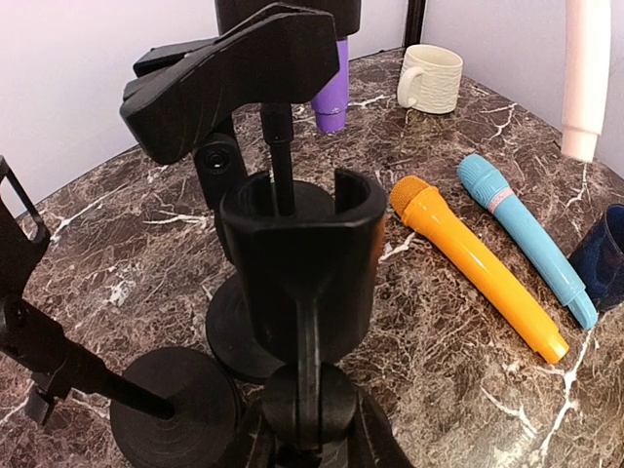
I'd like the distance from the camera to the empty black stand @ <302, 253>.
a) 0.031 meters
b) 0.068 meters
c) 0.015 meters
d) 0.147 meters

b

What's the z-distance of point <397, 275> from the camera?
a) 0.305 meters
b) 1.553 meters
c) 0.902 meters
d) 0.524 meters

a

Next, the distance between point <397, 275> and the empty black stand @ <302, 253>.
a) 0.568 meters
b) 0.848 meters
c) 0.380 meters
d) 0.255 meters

d

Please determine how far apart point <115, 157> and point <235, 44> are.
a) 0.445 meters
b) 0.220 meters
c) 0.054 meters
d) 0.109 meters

a

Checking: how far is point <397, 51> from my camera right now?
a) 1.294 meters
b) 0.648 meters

b

